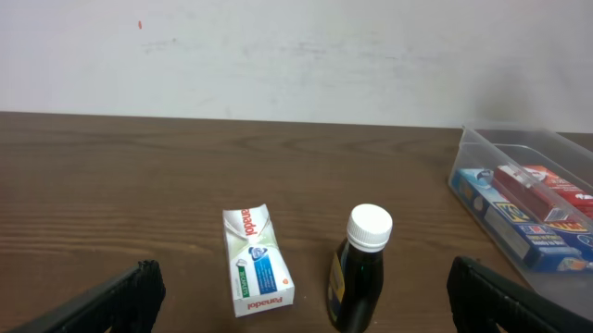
<question>Considering only horizontal position, should the container at (488,152) be moved right or left to be centred in the frame?</question>
<answer>Left</answer>
<question>Does shifting the white Panadol box at (262,286) leftward increase its distance from the gripper? Return a boolean.</question>
<answer>True</answer>
<question>Would a person carrying the bottle over to the container at (488,152) have to move it toward the right or the left side of the photo?</question>
<answer>Right</answer>
<question>Thinking about the container at (488,152), would the bottle need to go farther away from the camera or closer to the camera to end up in the same spot?</question>
<answer>Farther</answer>
